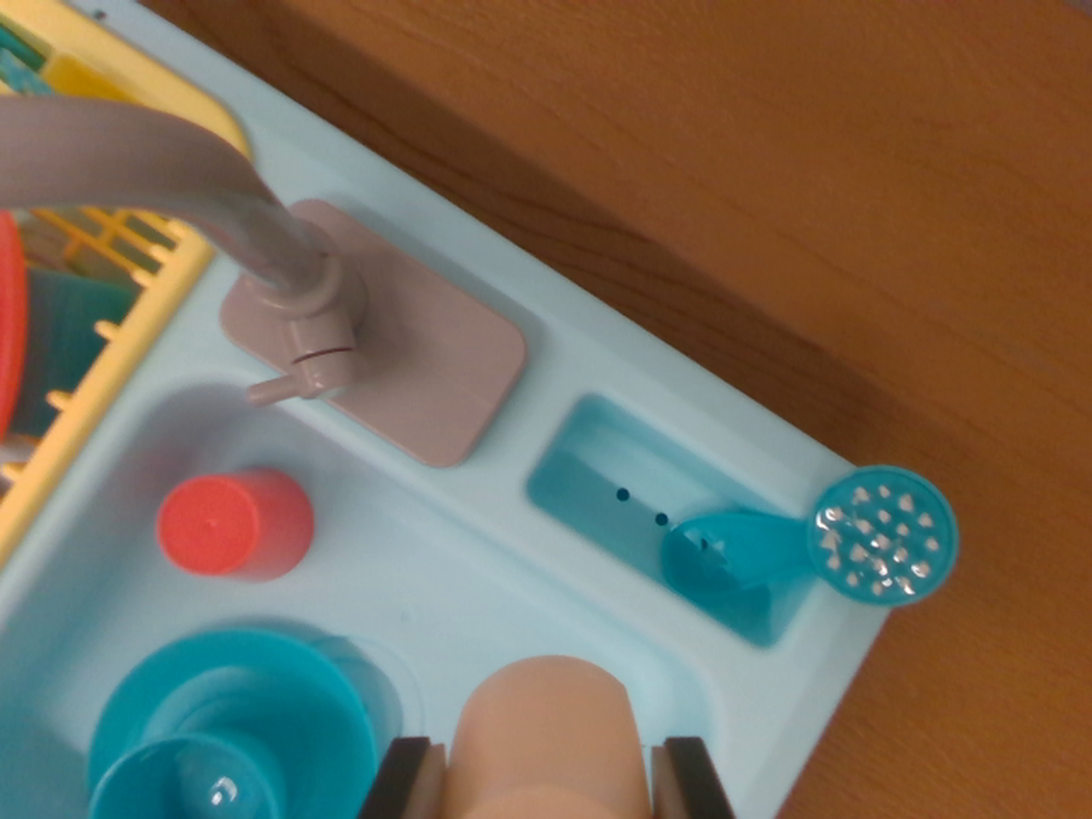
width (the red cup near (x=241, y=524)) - 32 mm
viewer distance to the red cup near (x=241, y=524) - 323 mm
